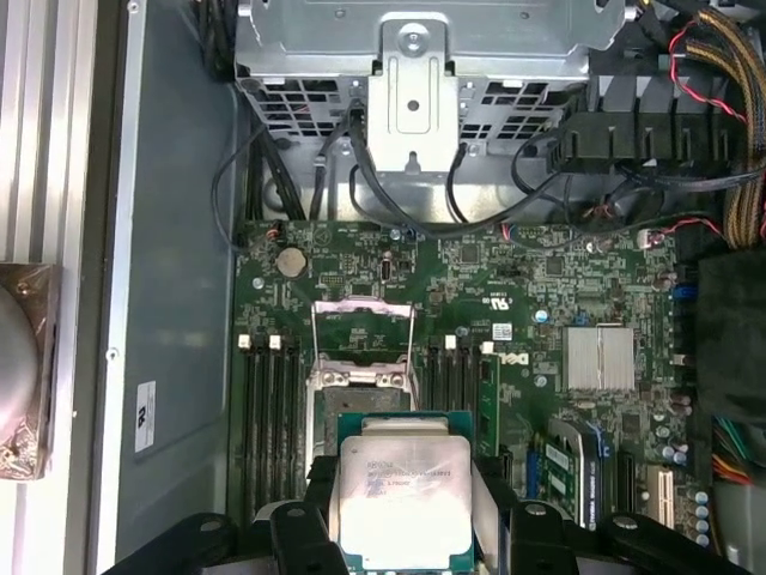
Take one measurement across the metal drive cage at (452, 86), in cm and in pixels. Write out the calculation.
True size ≈ 18.4 cm
Edges: (241, 86), (570, 86)
Size in pixels = 570 - 241 = 329 px
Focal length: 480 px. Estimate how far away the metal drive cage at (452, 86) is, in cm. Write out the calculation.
Distance = focal length * true size / size in pixels = 480 * 18.4 / 329 = 26.8 cm
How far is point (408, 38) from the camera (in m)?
0.255
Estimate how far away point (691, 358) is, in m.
0.310
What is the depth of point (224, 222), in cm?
31.4
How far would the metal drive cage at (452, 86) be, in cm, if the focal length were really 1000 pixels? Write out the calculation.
Distance = focal length * true size / size in pixels = 1000 * 18.4 / 329 = 55.9 cm
